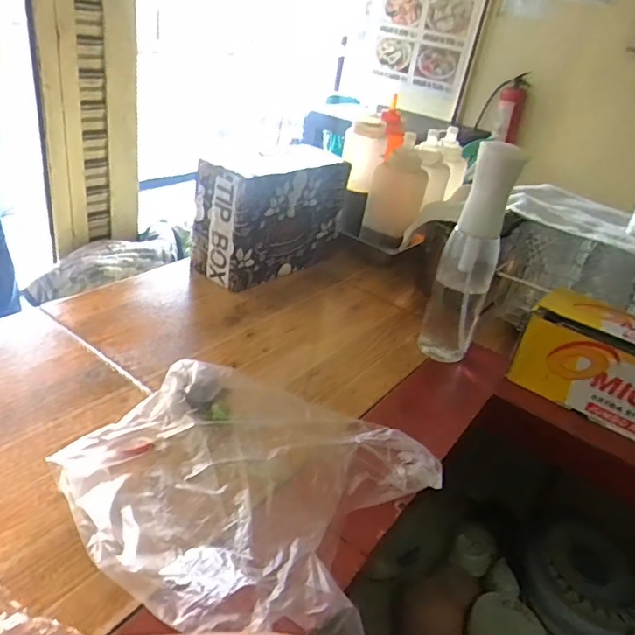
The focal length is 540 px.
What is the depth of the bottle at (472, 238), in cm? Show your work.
Edges: (508, 143), (436, 361)
Actual size ≈ 28.1 cm
Size in pixels = sqrt((508 - 436)^2 + (361 - 143)^2) = 230 px
Distance from the camera = focal length * actual size / size in pixels = 540 * 28.1 / 230 = 66.0 cm
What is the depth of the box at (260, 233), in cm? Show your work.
Edges: (192, 225), (338, 225)
Actual size ≈ 22.5 cm
Size in pixels = 338 - 192 = 146 px
Distance from the camera = focal length * actual size / size in pixels = 540 * 22.5 / 146 = 83.2 cm
